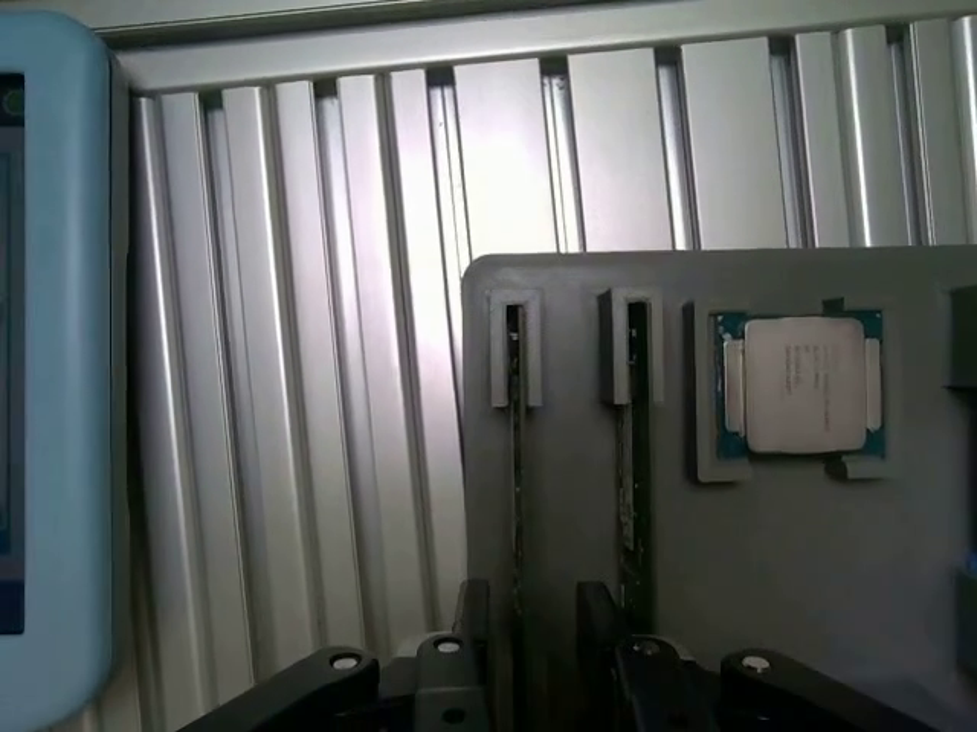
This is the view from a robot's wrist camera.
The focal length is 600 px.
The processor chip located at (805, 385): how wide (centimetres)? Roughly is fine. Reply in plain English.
The width of the processor chip located at (805, 385) is 4 cm.
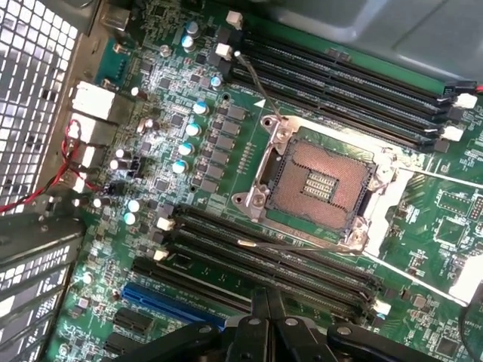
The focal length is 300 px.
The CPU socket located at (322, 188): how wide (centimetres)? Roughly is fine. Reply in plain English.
The width of the CPU socket located at (322, 188) is 9 cm.
